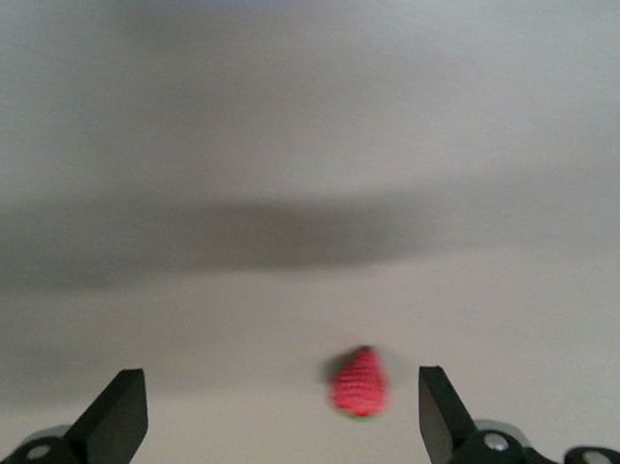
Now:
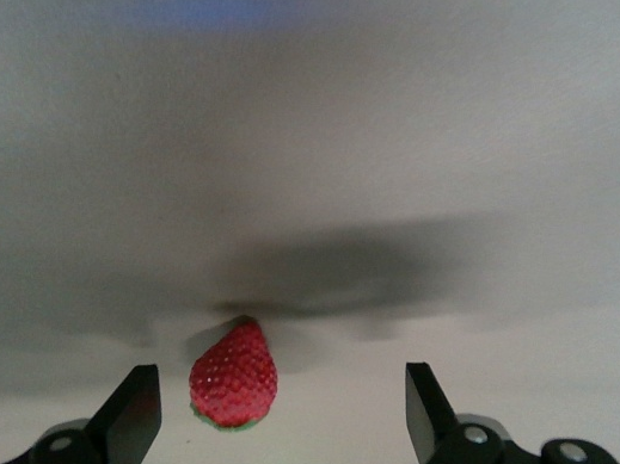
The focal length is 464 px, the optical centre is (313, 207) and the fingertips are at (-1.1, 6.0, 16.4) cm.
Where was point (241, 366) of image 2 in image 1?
[365, 375]
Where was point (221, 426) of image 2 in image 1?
[354, 417]
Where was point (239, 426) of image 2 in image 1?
[366, 417]
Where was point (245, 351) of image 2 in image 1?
[366, 365]
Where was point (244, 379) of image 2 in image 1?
[367, 383]
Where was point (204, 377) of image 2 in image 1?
[341, 383]
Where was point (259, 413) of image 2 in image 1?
[379, 406]
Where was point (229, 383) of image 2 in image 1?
[358, 386]
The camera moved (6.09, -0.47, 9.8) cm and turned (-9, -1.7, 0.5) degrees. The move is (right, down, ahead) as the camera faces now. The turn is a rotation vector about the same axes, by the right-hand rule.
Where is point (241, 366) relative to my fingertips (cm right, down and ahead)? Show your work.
Same point in image 1: (365, 375)
Lens distortion: small
With the camera's turn undone = (365, 375) rotated by (9, 1.7, -0.5) degrees = (378, 296)
Shift in x = 378 − 241 = 137 px
Pixels from centre = 378 − 313 = 65 px
Depth = (focal length × move right − pixels from centre × move ahead) ÷ shift = (464 × 6.09 − 65 × 9.8) ÷ 137 = (2825.76 − 637) ÷ 137 = 2188.76 ÷ 137 = 16.0 cm
Right of the camera = (x − centre x) × depth ÷ focal length = (241 − 313) × 16.0 ÷ 464 = -2.5 cm
Down from the camera = (y − centre y) × depth ÷ focal length = (366 − 207) × 16.0 ÷ 464 = 5.5 cm
From the fingertips = (right, down, depth) − fingertips = (-2.5, 5.5, 16.0) − (-1.1, 6.0, 16.4) = (-1.4, -0.5, -0.4) cm
If I closed now, would that point be between the fingertips? yes
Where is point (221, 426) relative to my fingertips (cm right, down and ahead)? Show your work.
Same point in image 1: (354, 417)
Lens distortion: small
With the camera's turn undone = (354, 417) rotated by (9, 1.7, -0.5) degrees = (367, 334)
Shift in x = 367 − 221 = 146 px
Pixels from centre = 367 − 313 = 54 px
Depth = (focal length × move right − pixels from centre × move ahead) ÷ shift = (464 × 6.09 − 54 × 9.8) ÷ 146 = (2825.76 − 529.2) ÷ 146 = 2296.56 ÷ 146 = 15.7 cm
Right of the camera ≈ -3.2 cm
Down from the camera ≈ 7.6 cm
From the fingertips = (right, down, depth) − fingertips = (-3.2, 7.6, 15.7) − (-1.1, 6.0, 16.4) = (-2.1, 1.6, -0.7) cm
If I closed now, would that point be between the fingertips? maybe
